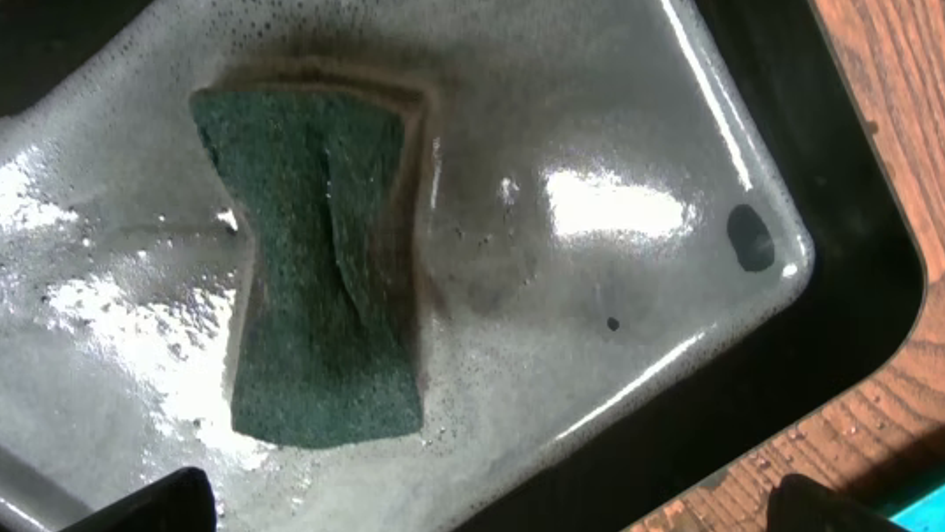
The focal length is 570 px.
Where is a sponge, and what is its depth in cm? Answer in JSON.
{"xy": [303, 145], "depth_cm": 12.4}
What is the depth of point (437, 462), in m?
0.191
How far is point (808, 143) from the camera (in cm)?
14.7
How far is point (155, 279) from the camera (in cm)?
15.9
